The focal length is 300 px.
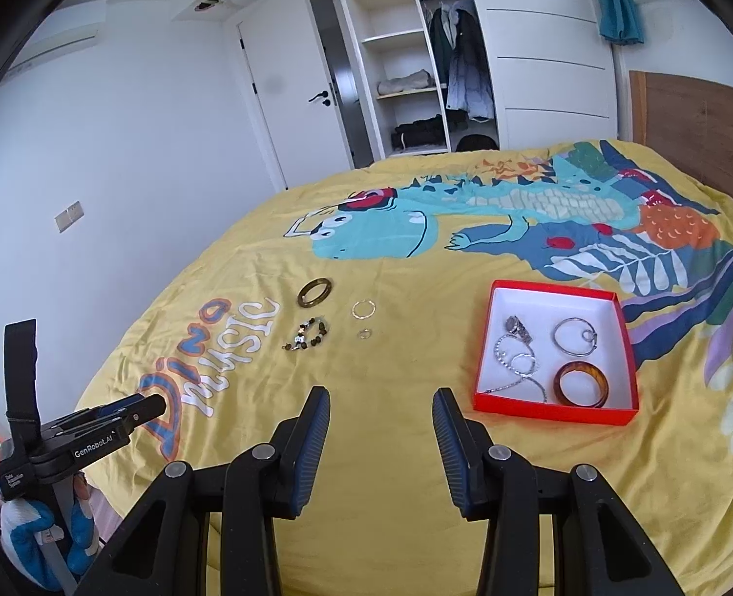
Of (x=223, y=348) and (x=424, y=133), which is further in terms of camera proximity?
(x=424, y=133)

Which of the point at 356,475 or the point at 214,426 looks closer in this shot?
the point at 356,475

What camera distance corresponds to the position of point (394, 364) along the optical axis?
0.403m

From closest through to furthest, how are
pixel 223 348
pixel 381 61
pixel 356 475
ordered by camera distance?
1. pixel 356 475
2. pixel 223 348
3. pixel 381 61

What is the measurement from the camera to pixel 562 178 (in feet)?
2.590

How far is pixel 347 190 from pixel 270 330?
29.17 inches

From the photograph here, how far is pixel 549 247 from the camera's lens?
51.9cm

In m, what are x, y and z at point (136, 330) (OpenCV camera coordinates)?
(-0.684, 0.082, 0.701)

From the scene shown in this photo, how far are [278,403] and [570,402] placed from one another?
1.234 ft

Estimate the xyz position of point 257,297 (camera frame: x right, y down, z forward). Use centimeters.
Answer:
(-23.6, -0.4, 62.5)

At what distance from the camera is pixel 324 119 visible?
5.856 ft

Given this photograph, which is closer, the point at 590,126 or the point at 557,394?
the point at 557,394

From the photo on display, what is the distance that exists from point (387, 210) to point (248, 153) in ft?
6.324

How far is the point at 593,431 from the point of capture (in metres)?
0.241

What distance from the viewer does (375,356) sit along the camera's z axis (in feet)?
1.387

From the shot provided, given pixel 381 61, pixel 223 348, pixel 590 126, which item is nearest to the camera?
pixel 223 348

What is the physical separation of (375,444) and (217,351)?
36.0 centimetres

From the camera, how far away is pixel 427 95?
158.2 cm

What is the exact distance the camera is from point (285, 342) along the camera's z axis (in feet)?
1.636

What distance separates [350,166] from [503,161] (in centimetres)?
118.1

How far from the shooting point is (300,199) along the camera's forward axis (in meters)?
1.182

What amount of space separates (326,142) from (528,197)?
161.1 centimetres

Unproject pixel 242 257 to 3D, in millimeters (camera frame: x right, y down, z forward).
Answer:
(-364, -121, 828)
